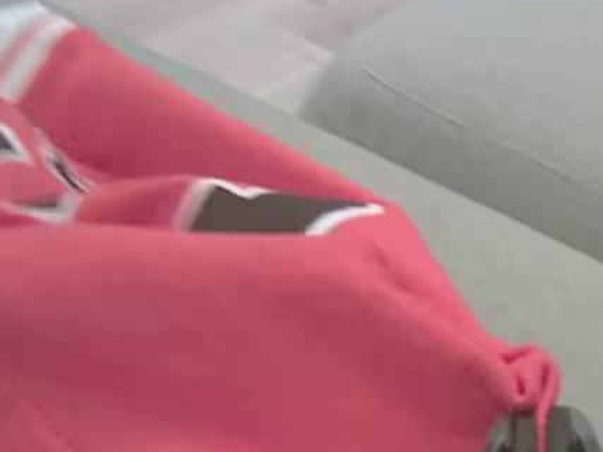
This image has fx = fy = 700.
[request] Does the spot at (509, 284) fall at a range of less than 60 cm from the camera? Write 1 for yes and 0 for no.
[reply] 1
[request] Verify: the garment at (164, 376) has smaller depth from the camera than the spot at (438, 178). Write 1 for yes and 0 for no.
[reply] 1
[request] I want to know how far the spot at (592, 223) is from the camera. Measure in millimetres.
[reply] Its depth is about 459 mm.
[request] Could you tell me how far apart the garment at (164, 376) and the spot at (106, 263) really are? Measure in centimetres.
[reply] Somewhere around 2.1 cm.
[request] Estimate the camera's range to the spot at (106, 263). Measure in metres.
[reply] That's 0.132 m.
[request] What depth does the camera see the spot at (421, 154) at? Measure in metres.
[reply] I'd estimate 0.515 m.
